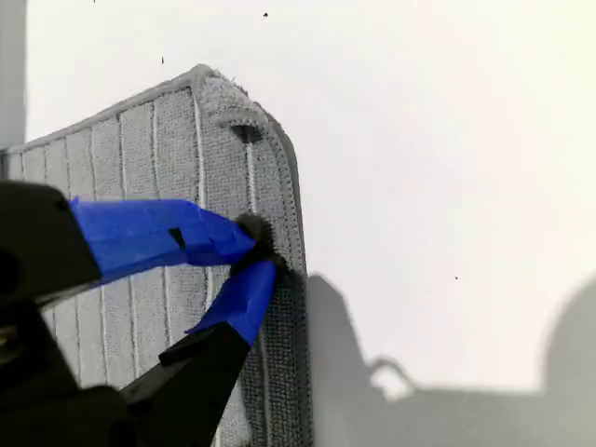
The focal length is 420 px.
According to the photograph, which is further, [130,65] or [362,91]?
[130,65]

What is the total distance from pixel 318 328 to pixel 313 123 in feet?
0.211

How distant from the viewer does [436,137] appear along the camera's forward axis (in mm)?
106

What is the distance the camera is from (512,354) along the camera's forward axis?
3.98 inches

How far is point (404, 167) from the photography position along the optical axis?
0.366ft

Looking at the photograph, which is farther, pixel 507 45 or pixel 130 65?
pixel 130 65

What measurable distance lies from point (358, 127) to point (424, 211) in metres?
0.030

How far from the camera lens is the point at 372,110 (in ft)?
0.380

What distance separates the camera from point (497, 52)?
96 millimetres

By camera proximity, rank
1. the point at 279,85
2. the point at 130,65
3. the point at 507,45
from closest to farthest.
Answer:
1. the point at 507,45
2. the point at 279,85
3. the point at 130,65

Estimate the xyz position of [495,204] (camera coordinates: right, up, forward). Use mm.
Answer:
(46, 4, 100)

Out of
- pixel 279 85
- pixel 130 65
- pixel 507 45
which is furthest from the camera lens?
pixel 130 65

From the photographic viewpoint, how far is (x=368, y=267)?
0.400ft

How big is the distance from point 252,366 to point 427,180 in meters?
0.092

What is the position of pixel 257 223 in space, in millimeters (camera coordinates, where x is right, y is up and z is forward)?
(-15, 0, 144)

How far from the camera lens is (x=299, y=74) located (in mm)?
130

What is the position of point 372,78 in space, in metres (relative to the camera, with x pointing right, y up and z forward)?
(0.020, 0.039, 0.115)

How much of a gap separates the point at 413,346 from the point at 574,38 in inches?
3.23

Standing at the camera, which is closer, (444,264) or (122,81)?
(444,264)

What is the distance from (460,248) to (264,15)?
0.320 feet

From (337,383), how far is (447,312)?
4.4 cm

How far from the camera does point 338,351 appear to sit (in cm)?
13.0

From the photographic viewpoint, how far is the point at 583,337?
0.093m
